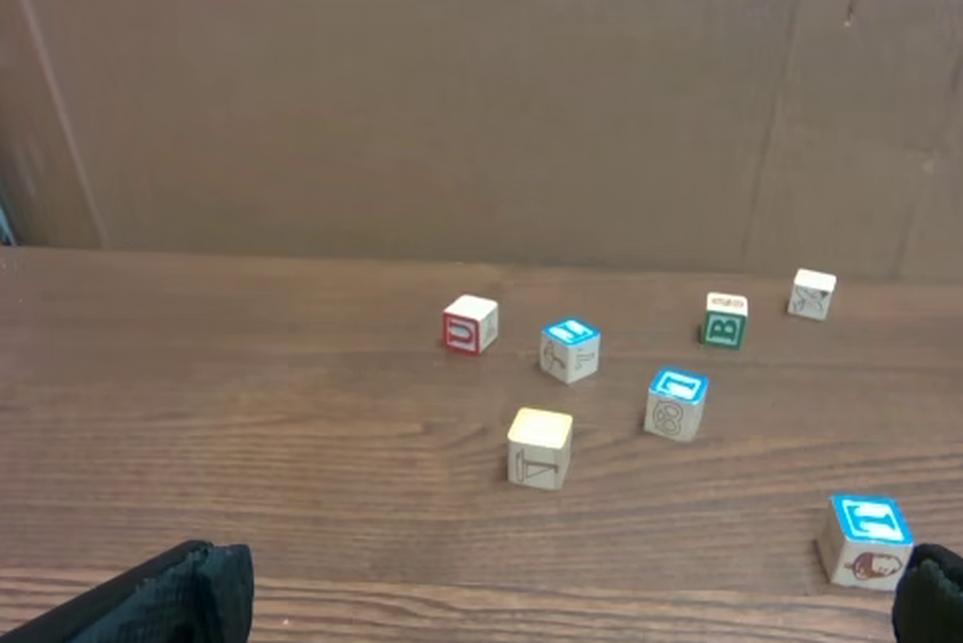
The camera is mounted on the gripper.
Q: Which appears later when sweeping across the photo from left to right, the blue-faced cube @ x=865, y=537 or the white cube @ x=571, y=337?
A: the blue-faced cube
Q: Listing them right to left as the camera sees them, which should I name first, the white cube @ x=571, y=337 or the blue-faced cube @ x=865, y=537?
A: the blue-faced cube
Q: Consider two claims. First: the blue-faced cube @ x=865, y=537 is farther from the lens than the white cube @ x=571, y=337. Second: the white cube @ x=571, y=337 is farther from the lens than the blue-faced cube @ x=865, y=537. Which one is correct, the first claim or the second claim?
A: the second claim
